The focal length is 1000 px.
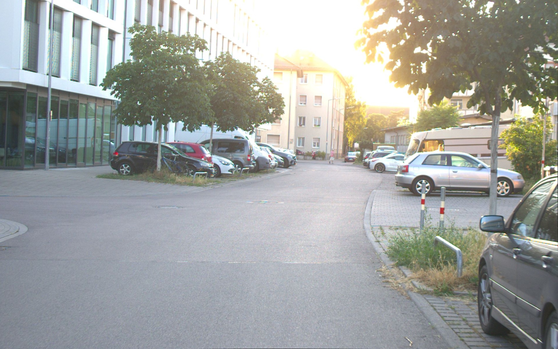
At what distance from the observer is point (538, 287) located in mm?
6232

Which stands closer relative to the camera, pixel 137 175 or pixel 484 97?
pixel 484 97

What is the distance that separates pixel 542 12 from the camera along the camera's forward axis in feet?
34.7

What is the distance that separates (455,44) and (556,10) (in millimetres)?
1122

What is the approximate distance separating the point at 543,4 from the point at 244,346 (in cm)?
503

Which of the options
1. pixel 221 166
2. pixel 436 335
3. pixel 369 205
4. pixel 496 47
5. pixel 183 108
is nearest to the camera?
pixel 436 335

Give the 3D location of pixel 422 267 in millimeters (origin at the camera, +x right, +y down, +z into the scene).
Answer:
(1834, 1212, 12562)

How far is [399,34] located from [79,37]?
33306 millimetres

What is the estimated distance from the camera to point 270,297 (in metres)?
10.8

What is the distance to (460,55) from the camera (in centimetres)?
1152

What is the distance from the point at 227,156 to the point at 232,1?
3681 cm

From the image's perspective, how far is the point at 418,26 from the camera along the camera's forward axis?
1111cm

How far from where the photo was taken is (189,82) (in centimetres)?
3786

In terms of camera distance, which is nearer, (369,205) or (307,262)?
(307,262)

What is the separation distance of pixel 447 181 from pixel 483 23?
19.2m

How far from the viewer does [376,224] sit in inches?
822

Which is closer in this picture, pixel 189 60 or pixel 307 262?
pixel 307 262

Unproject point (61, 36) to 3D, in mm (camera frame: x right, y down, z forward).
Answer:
(-8691, -5380, 40187)

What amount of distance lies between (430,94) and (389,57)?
2.25 ft

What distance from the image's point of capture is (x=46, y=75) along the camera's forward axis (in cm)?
3923

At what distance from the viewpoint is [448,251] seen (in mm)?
12159

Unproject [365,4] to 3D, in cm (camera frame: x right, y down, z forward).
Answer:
(104, -195, 1172)

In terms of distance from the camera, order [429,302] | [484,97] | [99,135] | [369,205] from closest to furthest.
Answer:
[429,302]
[484,97]
[369,205]
[99,135]
